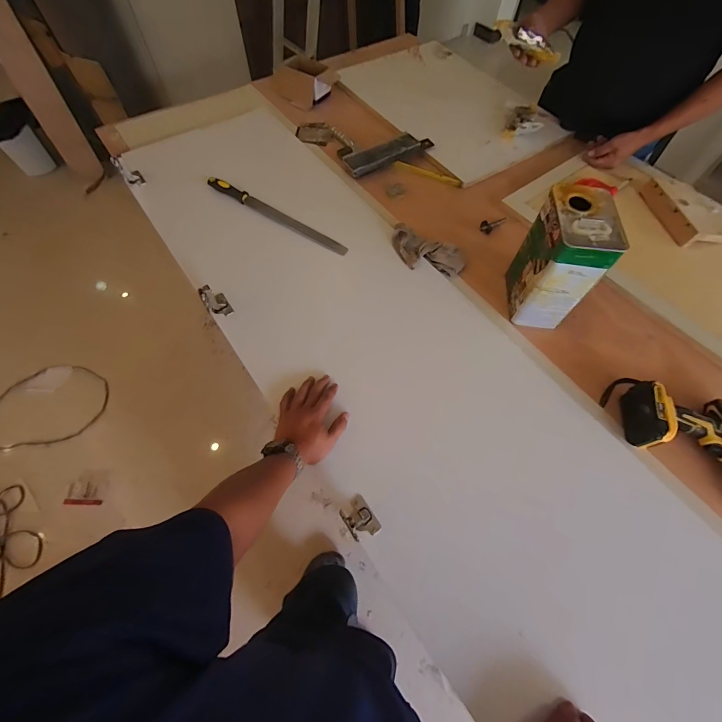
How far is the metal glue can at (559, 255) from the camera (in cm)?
70.2
